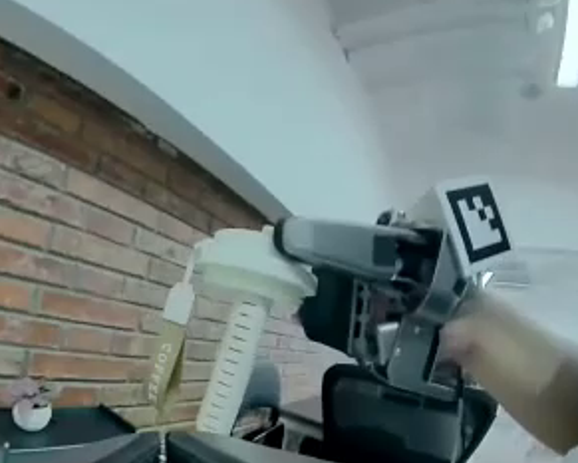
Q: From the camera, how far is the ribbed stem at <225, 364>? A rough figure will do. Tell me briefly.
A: Looks like 7 inches.
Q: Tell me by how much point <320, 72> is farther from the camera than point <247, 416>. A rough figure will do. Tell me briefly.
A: 18 inches, approximately.
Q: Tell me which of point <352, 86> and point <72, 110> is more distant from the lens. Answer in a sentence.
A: Point <352, 86> is the more distant one.
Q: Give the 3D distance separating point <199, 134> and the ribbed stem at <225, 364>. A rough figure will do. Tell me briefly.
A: Somewhere around 21 inches.
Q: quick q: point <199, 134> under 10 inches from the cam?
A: no
